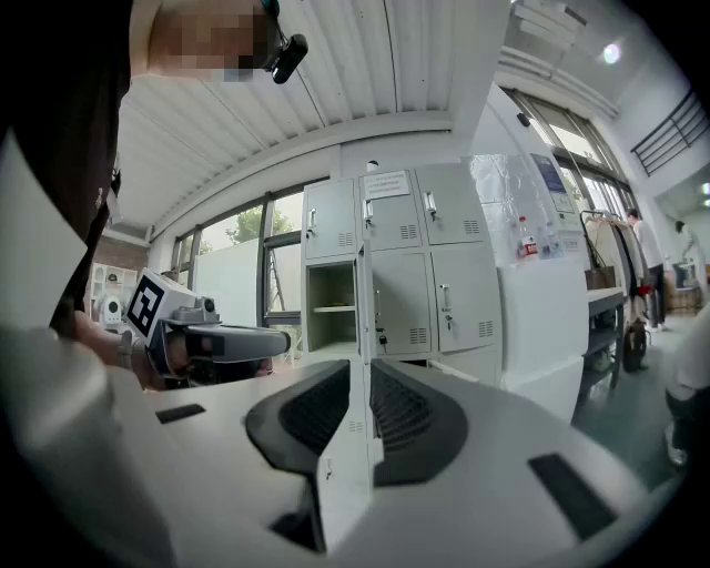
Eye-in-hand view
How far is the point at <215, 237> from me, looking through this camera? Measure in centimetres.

Roughly 223.1 centimetres from the viewpoint.

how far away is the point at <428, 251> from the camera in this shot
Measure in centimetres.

I'd say 68.6 centimetres.

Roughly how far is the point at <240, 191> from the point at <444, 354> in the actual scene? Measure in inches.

It comes to 109.6 inches.

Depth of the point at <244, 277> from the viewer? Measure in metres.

It's 1.845 metres away.

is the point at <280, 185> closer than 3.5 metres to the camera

yep

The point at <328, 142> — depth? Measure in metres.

The depth is 1.437 metres.

